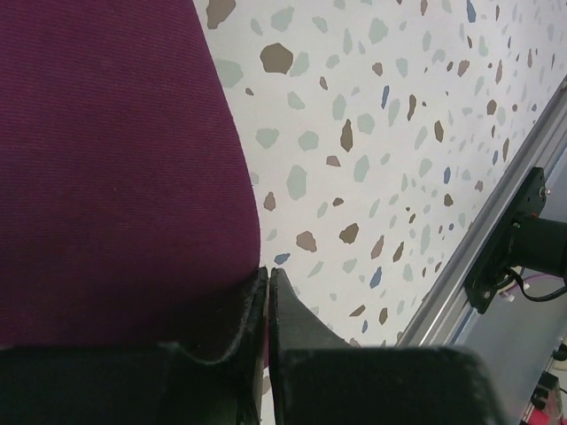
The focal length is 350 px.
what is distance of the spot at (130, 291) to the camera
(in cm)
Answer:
About 12.2 cm from the camera.
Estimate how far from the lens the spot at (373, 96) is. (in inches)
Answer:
It's 9.3 in away.
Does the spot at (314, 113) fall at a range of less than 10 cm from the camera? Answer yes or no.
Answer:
no
